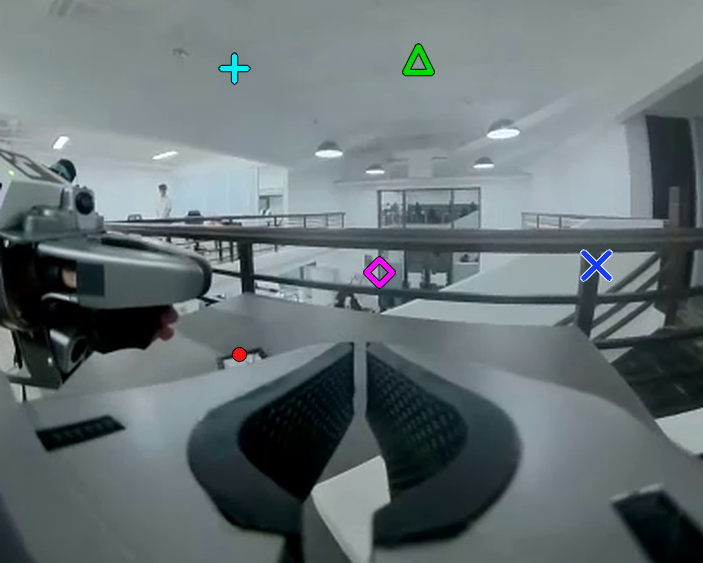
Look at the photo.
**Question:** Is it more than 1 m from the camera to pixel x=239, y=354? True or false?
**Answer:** False

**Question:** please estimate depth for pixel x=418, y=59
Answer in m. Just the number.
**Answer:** 3.06

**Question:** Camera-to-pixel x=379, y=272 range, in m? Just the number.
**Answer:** 8.51

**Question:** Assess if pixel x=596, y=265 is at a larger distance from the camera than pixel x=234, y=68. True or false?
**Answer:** False

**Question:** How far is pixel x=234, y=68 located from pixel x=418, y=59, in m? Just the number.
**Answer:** 2.99

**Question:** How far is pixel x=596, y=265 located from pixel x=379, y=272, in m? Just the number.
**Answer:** 7.83

